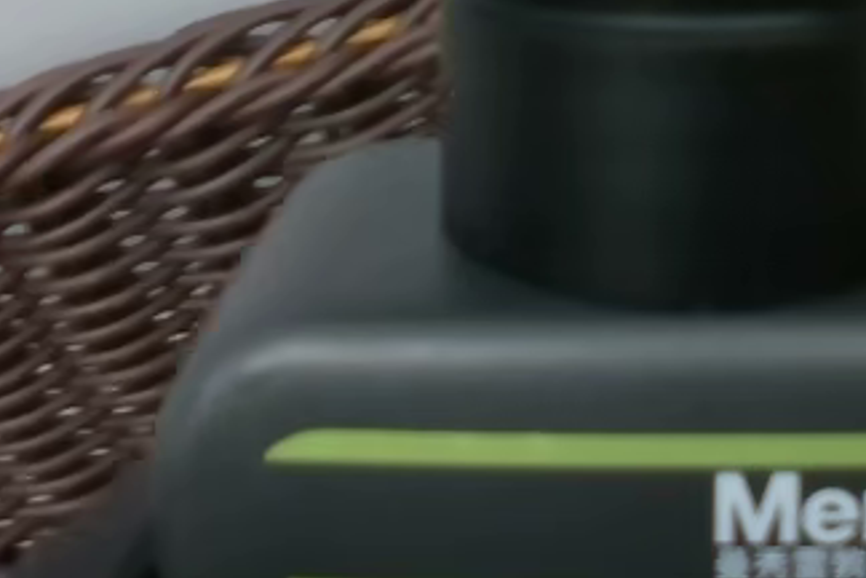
1. Please give the horizontal and the vertical move that line up the jaws with the bottle located at [706, 314]. (Unit: m)
0.000 metres right and 0.026 metres up should do it.
